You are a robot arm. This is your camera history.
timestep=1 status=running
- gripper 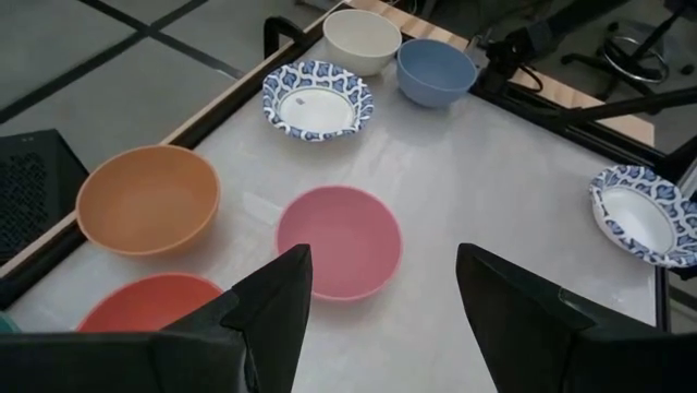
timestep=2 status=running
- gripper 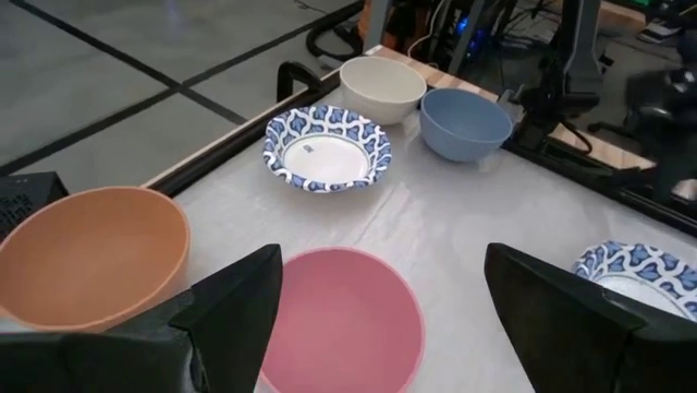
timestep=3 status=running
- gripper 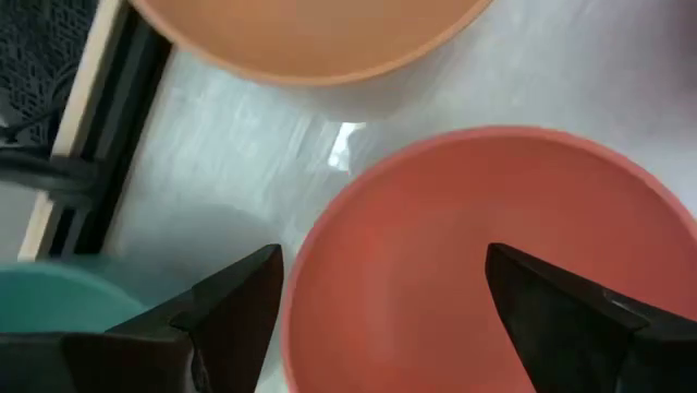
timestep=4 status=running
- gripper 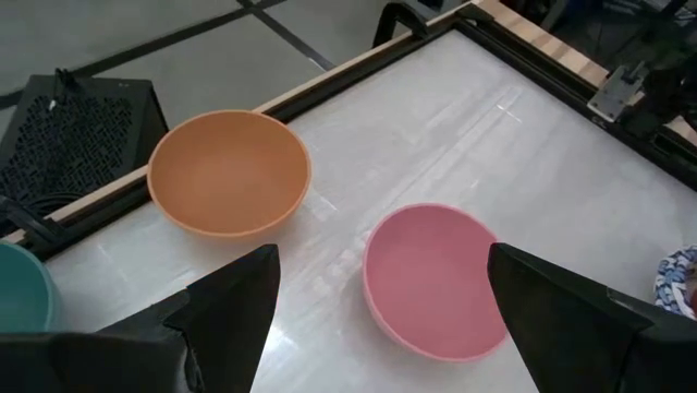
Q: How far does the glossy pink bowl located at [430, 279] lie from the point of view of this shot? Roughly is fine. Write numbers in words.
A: Three hundred seventy-three millimetres
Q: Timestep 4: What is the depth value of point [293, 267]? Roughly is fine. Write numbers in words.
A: Three hundred seventy-three millimetres
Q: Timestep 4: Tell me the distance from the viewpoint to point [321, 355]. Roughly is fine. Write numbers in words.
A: Three hundred thirty-two millimetres
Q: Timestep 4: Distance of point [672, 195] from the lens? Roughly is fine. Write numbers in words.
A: Five hundred fifty-three millimetres
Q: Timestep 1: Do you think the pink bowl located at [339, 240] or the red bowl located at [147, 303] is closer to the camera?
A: The red bowl
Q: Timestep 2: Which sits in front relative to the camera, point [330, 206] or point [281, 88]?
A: Point [330, 206]
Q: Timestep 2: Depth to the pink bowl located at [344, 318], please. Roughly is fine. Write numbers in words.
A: Three hundred fifty-six millimetres
